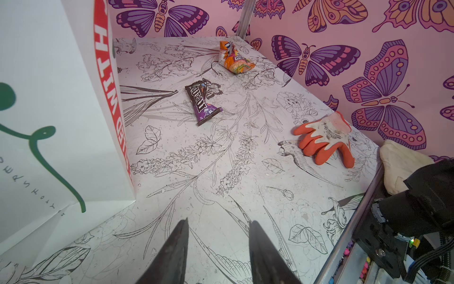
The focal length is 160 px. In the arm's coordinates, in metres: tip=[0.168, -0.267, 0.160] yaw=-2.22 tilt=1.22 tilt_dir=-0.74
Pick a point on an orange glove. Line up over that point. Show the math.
Orange glove: pixel (327, 137)
Spot straight below the gripper: (189, 263)
Gap right in the picture: about 0.314 m
Gap up in the picture: about 0.250 m
Picture right, in the arm's axes = (cos(yaw), sin(yaw)) = (cos(-2.22), sin(-2.22)) = (-0.605, -0.797)
Picture up, in the arm's axes = (-sin(yaw), cos(yaw)) = (0.797, -0.605)
Move = gap right * picture right + gap up * picture up = 0.314 * (-0.605, -0.797) + 0.250 * (0.797, -0.605) = (0.009, -0.402) m
New position = tip + move = (0.168, -0.267) + (0.009, -0.402) = (0.177, -0.669) m
Distance to move = sqrt(0.009^2 + (-0.402)^2) = 0.402 m
Lined up before the move (within 0.02 m)? 0.402 >= 0.02, so no
